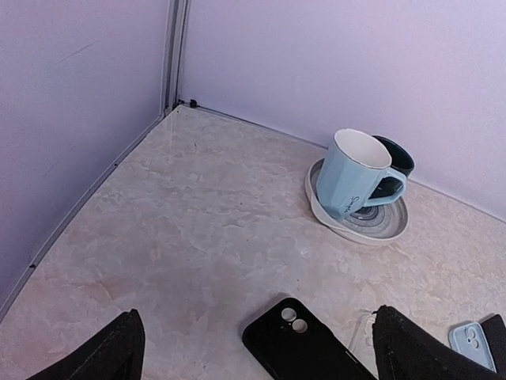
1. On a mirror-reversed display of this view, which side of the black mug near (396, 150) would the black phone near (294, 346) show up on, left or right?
Right
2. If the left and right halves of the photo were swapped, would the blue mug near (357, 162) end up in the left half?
Yes
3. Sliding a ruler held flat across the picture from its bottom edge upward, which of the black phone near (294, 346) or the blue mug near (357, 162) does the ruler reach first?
The black phone
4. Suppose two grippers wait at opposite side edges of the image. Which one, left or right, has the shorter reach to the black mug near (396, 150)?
Right
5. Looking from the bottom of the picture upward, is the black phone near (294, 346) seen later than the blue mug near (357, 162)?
No
